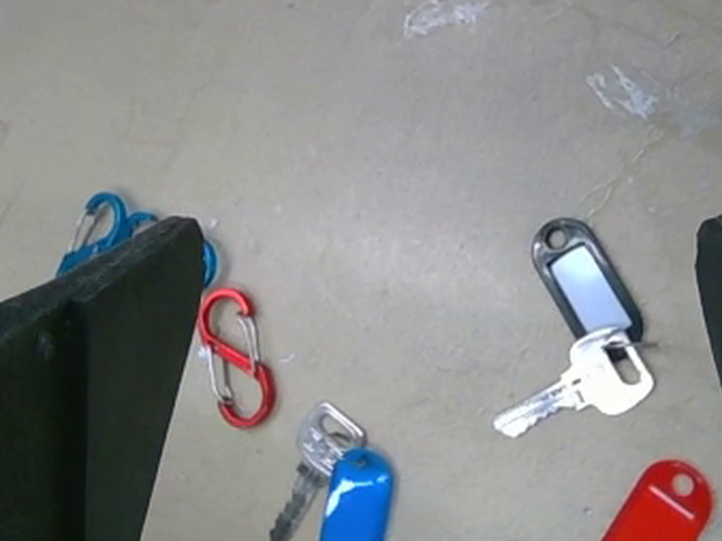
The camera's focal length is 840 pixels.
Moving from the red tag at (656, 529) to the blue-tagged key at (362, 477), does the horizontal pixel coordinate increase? No.
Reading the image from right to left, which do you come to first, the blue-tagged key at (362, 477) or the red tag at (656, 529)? The red tag.
